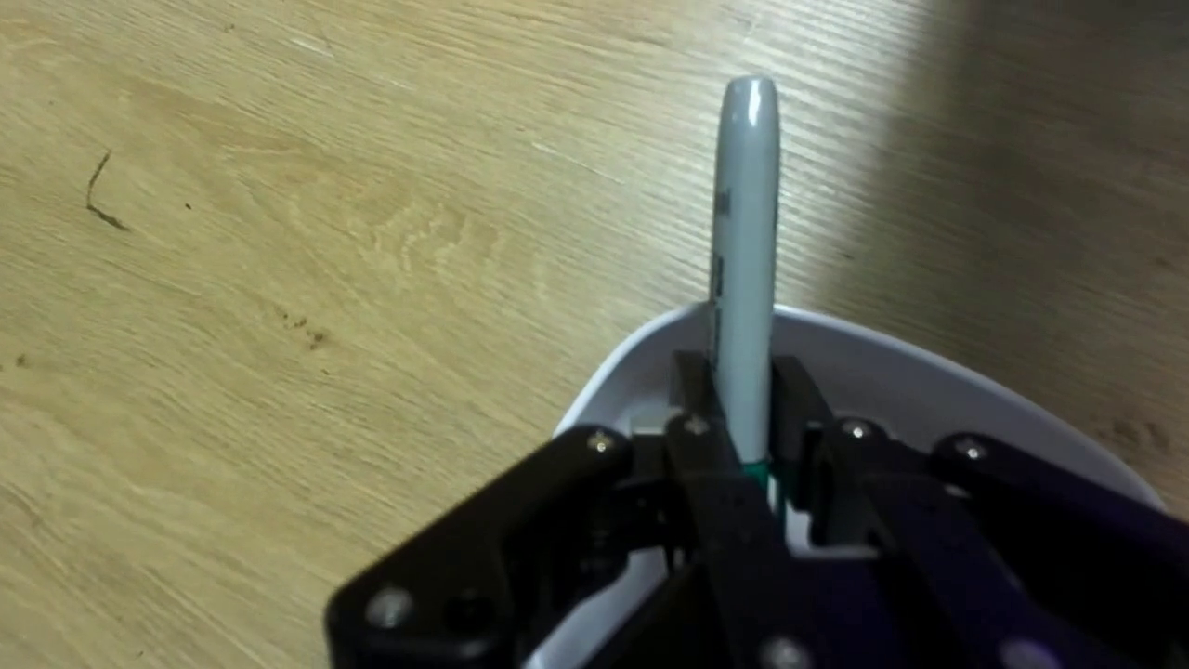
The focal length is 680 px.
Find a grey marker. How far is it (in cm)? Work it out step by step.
Location: (749, 124)
Opposite edges: (711, 268), (774, 271)
Size in pixels = √((774 - 711)² + (271 - 268)²) = 63 px
Physical size ≈ 1.4 cm
Depth = focal length · physical size / size in pixels = 680 · 1.4 / 63 = 15.1 cm
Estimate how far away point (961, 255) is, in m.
0.252
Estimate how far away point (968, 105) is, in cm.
26.0
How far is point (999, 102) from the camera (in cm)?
25.8
